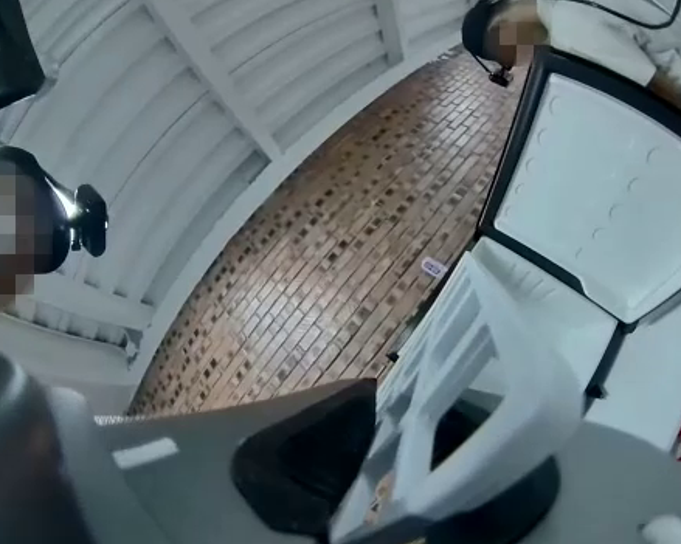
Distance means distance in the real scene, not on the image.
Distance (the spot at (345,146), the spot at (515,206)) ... 125 cm
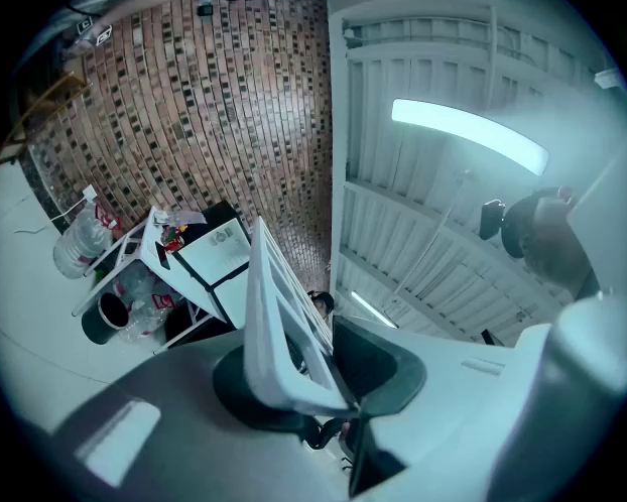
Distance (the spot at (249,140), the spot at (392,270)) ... 272 cm
